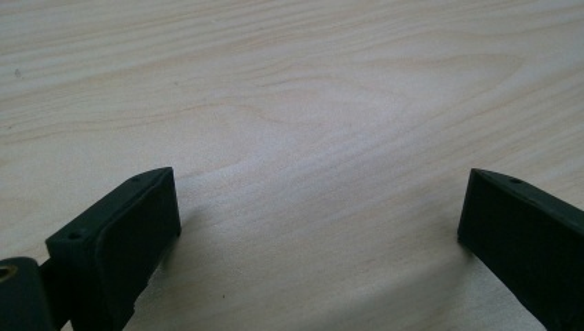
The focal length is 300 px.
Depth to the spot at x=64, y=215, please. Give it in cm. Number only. 10.4
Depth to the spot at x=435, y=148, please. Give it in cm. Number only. 11.5
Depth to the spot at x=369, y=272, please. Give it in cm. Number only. 9.5
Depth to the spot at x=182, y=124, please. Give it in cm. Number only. 12.0
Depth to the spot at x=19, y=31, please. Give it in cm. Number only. 14.4
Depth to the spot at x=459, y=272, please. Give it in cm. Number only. 9.5
